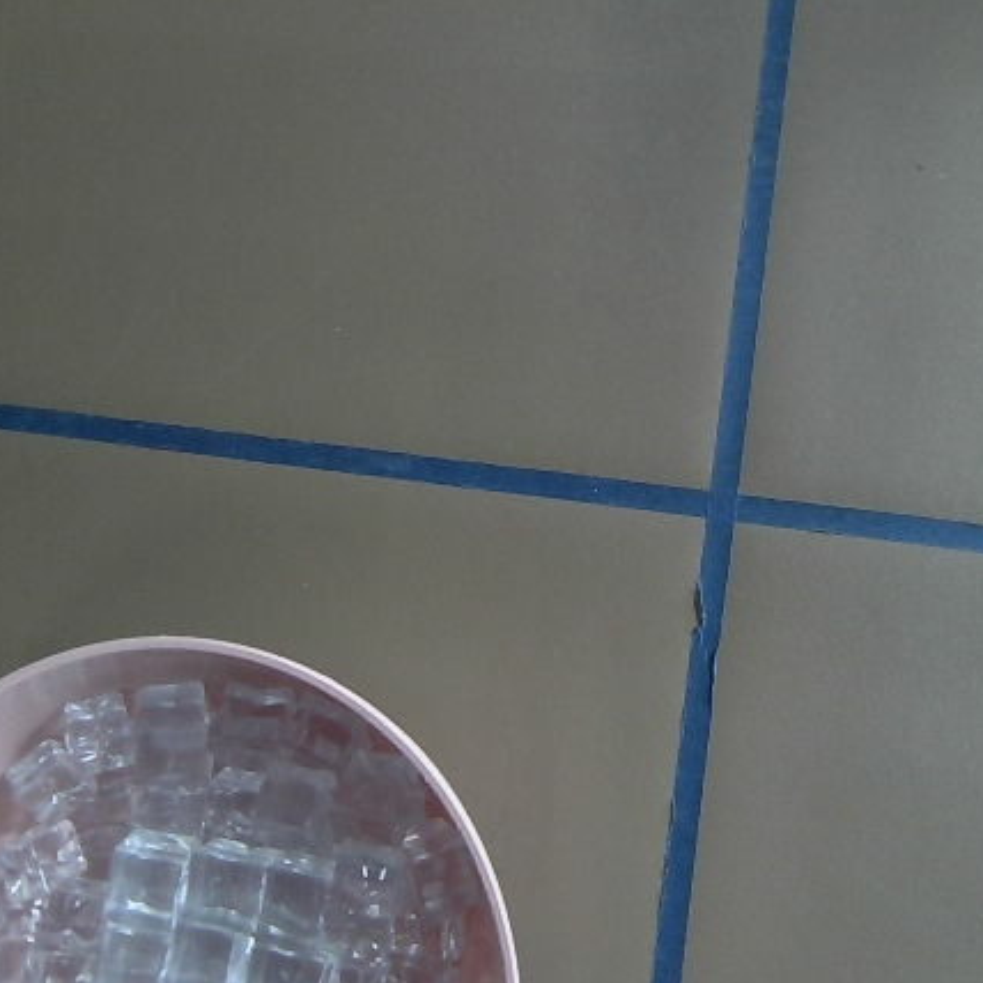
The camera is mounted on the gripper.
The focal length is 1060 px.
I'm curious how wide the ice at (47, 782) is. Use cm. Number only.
2.2
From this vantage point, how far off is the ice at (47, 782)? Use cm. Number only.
34.3
